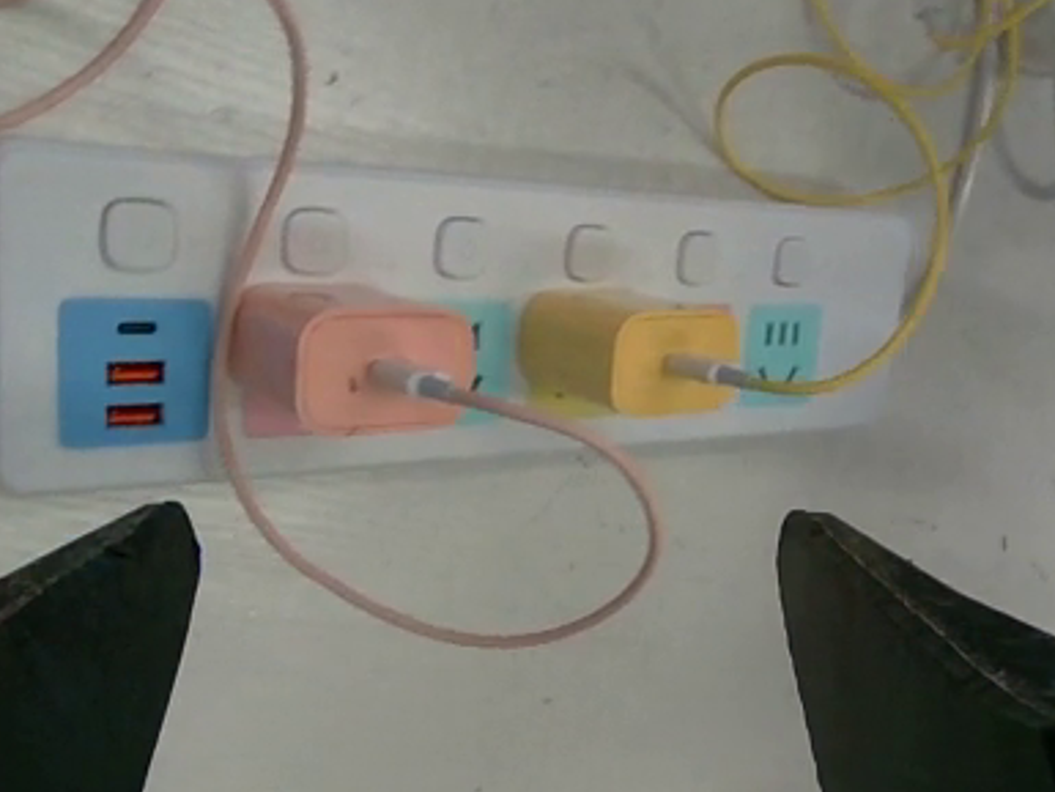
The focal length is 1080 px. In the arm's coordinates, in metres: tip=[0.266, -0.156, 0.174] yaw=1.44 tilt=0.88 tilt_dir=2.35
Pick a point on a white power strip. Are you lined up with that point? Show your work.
White power strip: at (100, 245)
Going straight down, the gripper lands at: (179, 383)
Error right in the image ≈ -0.014 m
Error up in the image ≈ 0.033 m
Image right, in the arm's axes = (cos(yaw), sin(yaw)) = (cos(1.44), sin(1.44)) = (0.130, 0.991)
Image up, in the arm's axes = (-sin(yaw), cos(yaw)) = (-0.991, 0.130)
Move = error right × image right + error up × image up = -0.014 × (0.130, 0.991) + 0.033 × (-0.991, 0.130) = (-0.035, -0.010) m
Goal = tip + move = (0.266, -0.156) + (-0.035, -0.010) = (0.231, -0.166) m
Length of the move = √((-0.035)² + (-0.010)²) = 0.036 m
Lined up (within 0.02 m)? 0.036 ≥ 0.02, so no
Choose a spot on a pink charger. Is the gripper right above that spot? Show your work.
Pink charger: at (308, 341)
Going straight down, the gripper lands at: (179, 383)
Error right in the image ≈ 0.014 m
Error up in the image ≈ 0.015 m
Image right, in the arm's axes = (cos(yaw), sin(yaw)) = (cos(1.44), sin(1.44)) = (0.130, 0.991)
Image up, in the arm's axes = (-sin(yaw), cos(yaw)) = (-0.991, 0.130)
Move = error right × image right + error up × image up = 0.014 × (0.130, 0.991) + 0.015 × (-0.991, 0.130) = (-0.013, 0.016) m
Goal = tip + move = (0.266, -0.156) + (-0.013, 0.016) = (0.253, -0.140) m
Length of the move = √((-0.013)² + 0.016²) = 0.021 m
Lined up (within 0.02 m)? 0.021 ≥ 0.02, so no
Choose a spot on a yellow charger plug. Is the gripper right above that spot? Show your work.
Yellow charger plug: at (593, 346)
Going straight down, the gripper lands at: (179, 383)
Error right in the image ≈ 0.094 m
Error up in the image ≈ 0.004 m
Image right, in the arm's axes = (cos(yaw), sin(yaw)) = (cos(1.44), sin(1.44)) = (0.130, 0.991)
Image up, in the arm's axes = (-sin(yaw), cos(yaw)) = (-0.991, 0.130)
Move = error right × image right + error up × image up = 0.094 × (0.130, 0.991) + 0.004 × (-0.991, 0.130) = (0.008, 0.094) m
Goal = tip + move = (0.266, -0.156) + (0.008, 0.094) = (0.274, -0.062) m
Length of the move = √(0.008² + 0.094²) = 0.094 m
Lined up (within 0.02 m)? 0.094 ≥ 0.02, so no
